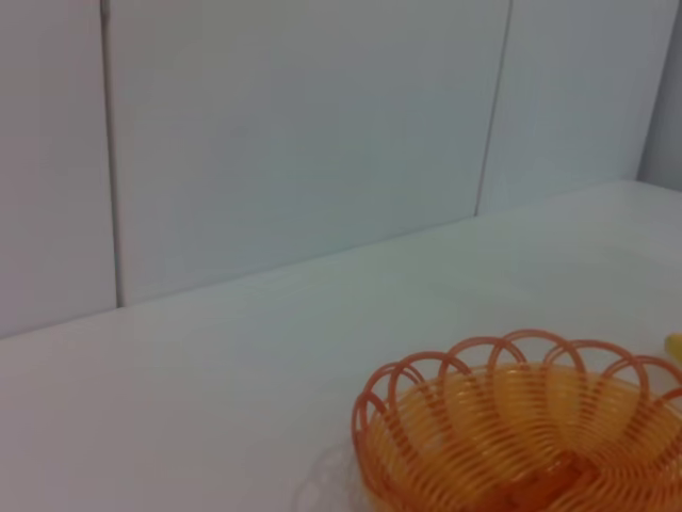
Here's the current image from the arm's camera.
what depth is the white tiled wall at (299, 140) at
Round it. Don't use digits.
Forty-eight centimetres
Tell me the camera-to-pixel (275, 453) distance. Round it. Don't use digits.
Thirty-one centimetres
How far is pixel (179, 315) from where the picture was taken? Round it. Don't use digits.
Forty-three centimetres
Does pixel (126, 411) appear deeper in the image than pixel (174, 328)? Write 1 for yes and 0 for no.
0
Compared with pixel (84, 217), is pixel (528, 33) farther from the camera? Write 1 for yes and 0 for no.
1
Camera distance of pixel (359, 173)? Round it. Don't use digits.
Fifty-four centimetres
